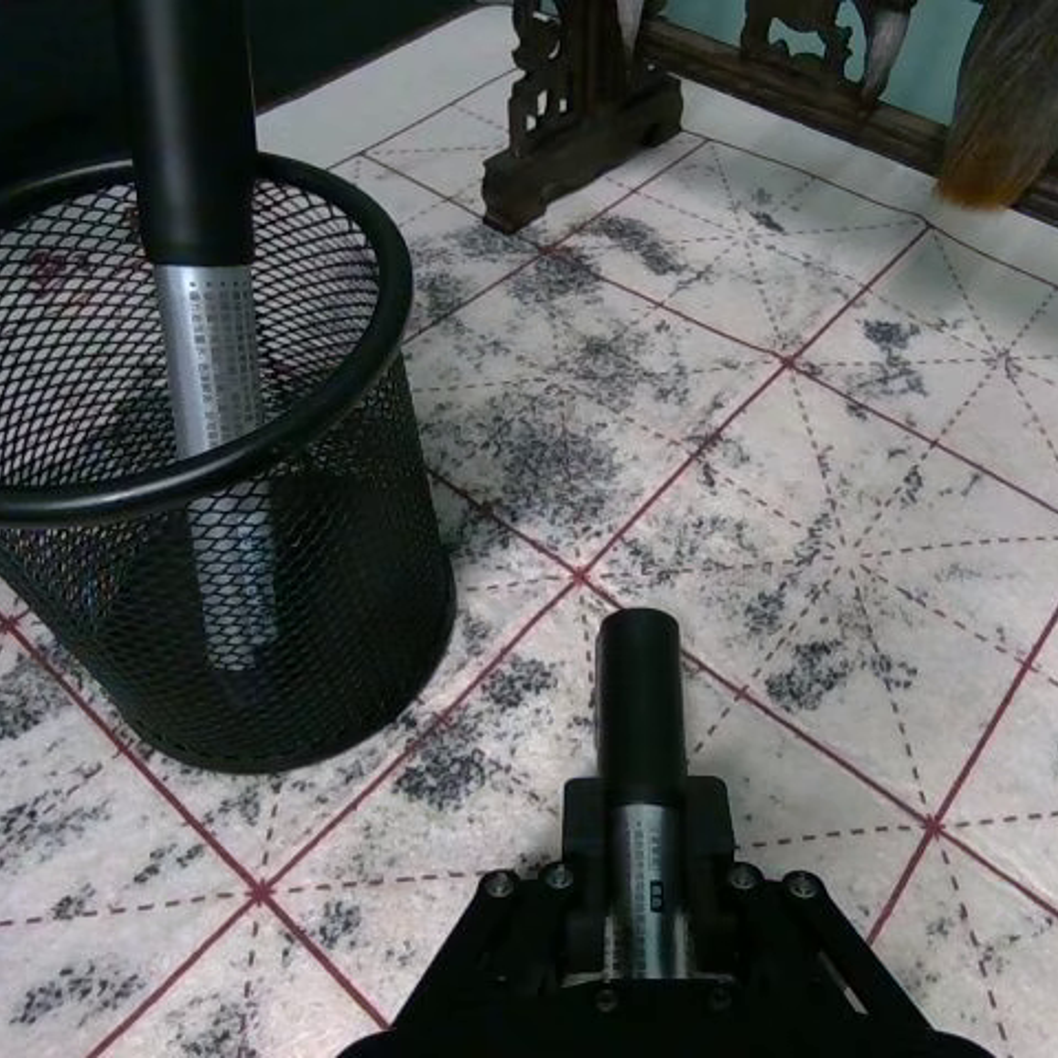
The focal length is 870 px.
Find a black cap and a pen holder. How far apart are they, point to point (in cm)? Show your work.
Black cap: at (201, 201), depth ≈ 14.4 cm
Pen holder: at (298, 574), depth ≈ 14.8 cm
Gap across the image ≈ 6.4 cm
Depth gap = 14.8 - 14.4 = 0.4 cm
Distance = √(gap across the image² + depth gap²) = √(6.4² + 0.4²) = 6.4 cm
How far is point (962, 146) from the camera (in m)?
0.213
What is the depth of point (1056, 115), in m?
0.197
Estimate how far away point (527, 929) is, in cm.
13.1
